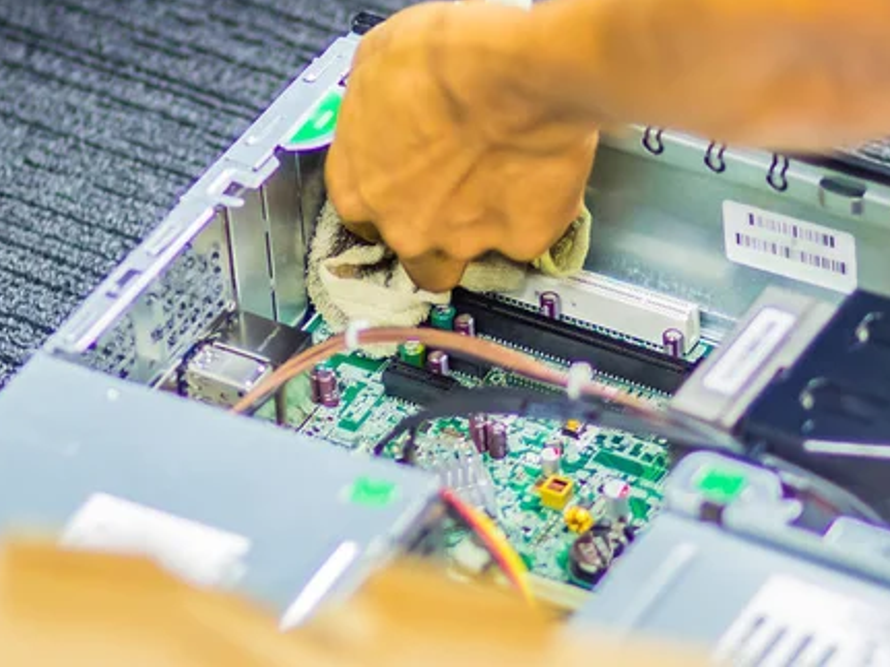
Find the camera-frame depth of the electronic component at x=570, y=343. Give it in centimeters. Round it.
111cm

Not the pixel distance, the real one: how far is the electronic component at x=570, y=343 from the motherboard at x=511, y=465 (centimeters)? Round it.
6cm

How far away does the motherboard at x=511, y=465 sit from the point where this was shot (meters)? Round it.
1.07m

